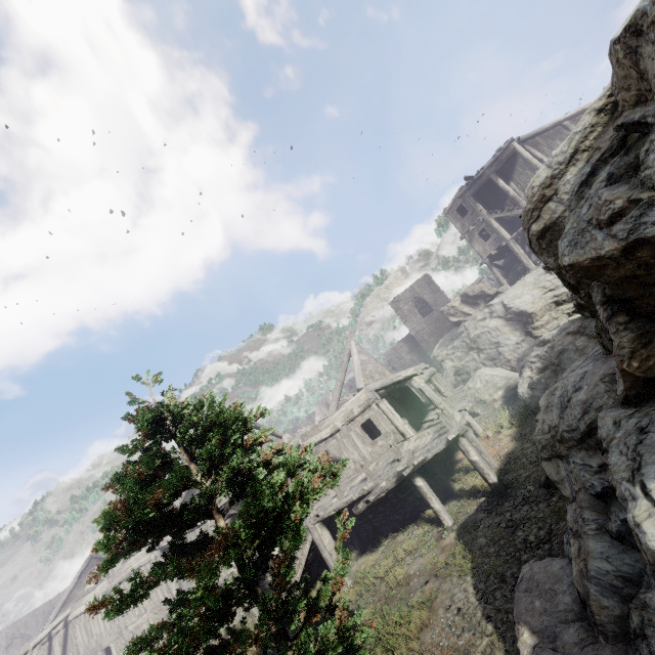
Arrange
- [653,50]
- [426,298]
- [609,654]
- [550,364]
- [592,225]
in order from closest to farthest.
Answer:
[653,50] → [592,225] → [609,654] → [550,364] → [426,298]

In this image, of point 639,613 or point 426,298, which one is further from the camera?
point 426,298

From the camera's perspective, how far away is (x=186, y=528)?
5633mm

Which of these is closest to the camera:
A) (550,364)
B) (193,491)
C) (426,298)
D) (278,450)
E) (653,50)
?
(653,50)

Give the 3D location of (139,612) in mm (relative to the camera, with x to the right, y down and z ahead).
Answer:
(-11352, 17229, 19797)

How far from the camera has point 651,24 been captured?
109 inches

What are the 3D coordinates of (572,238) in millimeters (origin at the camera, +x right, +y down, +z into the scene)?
(3026, -1093, 4043)

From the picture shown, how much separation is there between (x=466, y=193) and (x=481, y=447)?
70.2ft

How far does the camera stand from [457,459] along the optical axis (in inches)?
669

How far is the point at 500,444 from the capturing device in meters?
14.8

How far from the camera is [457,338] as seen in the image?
84.0 ft

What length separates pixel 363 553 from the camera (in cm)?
1455

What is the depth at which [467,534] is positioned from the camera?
1036cm

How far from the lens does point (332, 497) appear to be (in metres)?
13.9

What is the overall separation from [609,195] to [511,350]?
19641 millimetres

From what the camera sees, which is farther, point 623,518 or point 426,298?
point 426,298

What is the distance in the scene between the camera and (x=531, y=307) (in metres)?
19.7

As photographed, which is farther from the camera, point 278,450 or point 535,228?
point 278,450

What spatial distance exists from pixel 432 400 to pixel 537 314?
1022 cm

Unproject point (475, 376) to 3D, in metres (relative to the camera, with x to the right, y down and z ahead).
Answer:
(9.78, 3.21, 21.66)

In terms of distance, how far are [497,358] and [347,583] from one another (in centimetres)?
1604

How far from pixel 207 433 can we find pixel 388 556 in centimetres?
1042

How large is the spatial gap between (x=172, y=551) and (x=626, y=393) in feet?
25.8
